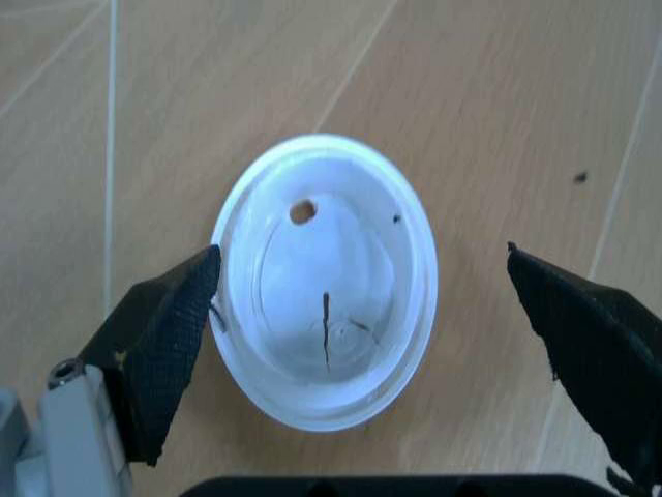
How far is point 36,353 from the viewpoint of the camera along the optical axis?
0.467 feet

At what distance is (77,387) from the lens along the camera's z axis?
6.3 centimetres

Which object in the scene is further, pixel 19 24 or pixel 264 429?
pixel 19 24

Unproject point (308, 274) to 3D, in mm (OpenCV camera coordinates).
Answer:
(-9, 8, 153)

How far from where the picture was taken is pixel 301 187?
0.159 metres

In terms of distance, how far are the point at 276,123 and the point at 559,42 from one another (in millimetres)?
166

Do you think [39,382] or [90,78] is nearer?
[39,382]

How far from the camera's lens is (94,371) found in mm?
68

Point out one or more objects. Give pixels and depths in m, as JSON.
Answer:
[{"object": "small white lid", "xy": [325, 322], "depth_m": 0.147}]

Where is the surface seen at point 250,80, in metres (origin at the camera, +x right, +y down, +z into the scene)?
(-0.042, -0.070, 0.181)

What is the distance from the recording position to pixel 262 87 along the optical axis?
0.591ft

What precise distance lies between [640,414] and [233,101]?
0.180 m

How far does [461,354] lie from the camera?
145mm

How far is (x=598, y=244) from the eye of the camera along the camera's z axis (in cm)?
16.0

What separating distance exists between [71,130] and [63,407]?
0.155 meters

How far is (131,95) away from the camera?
0.178 metres

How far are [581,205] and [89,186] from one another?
24.3 cm
